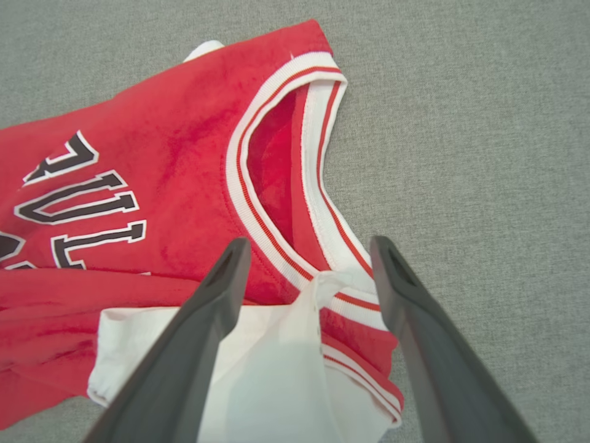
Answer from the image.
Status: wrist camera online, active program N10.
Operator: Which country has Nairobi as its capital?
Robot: Kenya
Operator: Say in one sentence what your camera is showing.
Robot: A red sleeveless jersey with striped white trim lies on a grey surface with some white fabric, and two gripper fingers are in the foreground.
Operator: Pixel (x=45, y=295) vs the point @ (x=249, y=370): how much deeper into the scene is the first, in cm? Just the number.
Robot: 3.8
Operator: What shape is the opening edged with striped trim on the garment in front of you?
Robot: A long, curved teardrop-like loop
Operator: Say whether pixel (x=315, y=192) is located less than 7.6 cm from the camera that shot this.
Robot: Nope
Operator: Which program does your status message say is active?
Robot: The active program is N10.
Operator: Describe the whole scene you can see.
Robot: You are looking down at a red sleeveless jersey with black, white-outlined lettering and striped white trim, partly folded on a grey textured surface. White fabric lies across the lower part of the view, and a bit of it rises to a peak between your two dark gripper fingers.
